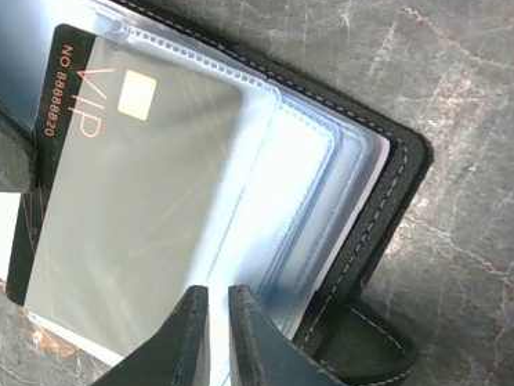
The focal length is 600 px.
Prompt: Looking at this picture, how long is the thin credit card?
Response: 83 mm

